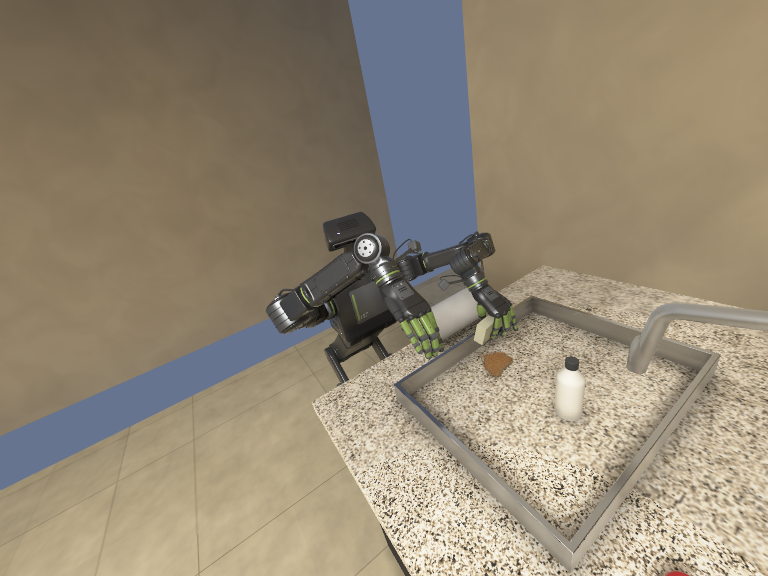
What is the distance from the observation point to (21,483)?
2044 mm

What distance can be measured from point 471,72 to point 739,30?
3.700 feet

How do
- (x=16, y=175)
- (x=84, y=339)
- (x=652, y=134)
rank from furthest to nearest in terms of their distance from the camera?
(x=84, y=339) → (x=16, y=175) → (x=652, y=134)

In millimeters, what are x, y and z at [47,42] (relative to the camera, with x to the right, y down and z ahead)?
(-2399, -1750, 2137)

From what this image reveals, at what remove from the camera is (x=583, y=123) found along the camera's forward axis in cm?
142.2

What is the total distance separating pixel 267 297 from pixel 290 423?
178.2 cm

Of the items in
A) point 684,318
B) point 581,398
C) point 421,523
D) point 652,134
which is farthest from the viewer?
point 652,134

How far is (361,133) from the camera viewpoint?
352.8 cm

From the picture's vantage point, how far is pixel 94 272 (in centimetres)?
260.0

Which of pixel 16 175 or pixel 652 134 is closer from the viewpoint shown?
pixel 652 134

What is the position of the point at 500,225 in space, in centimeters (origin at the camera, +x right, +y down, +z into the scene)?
(79.7, -42.7, 204.9)

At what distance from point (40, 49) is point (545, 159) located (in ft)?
11.48

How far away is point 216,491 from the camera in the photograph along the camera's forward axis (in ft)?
5.58

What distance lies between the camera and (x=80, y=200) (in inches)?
95.95

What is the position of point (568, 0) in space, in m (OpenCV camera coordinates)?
(0.796, -1.240, 1.292)

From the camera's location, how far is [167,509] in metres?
1.66

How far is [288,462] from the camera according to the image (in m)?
1.77

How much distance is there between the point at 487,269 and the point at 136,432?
9.643ft

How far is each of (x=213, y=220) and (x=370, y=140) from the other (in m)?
1.99

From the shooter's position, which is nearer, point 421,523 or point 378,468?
point 421,523

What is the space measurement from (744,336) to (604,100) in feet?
3.57

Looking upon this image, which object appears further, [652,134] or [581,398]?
[652,134]

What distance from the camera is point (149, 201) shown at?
105.08 inches
